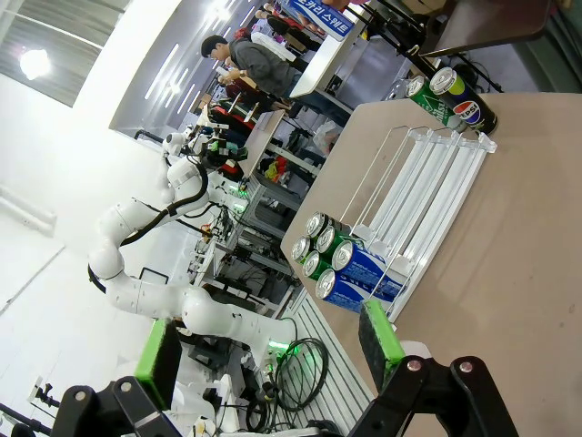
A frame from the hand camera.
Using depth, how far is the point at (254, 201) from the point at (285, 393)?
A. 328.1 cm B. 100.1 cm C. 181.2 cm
C
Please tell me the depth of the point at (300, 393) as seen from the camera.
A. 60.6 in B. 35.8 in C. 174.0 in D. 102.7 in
B
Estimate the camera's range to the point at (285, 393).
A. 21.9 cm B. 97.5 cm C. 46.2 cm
B
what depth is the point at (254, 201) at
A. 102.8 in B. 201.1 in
A
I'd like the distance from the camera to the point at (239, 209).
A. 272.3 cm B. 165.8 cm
A
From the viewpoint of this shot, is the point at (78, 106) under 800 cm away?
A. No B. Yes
B
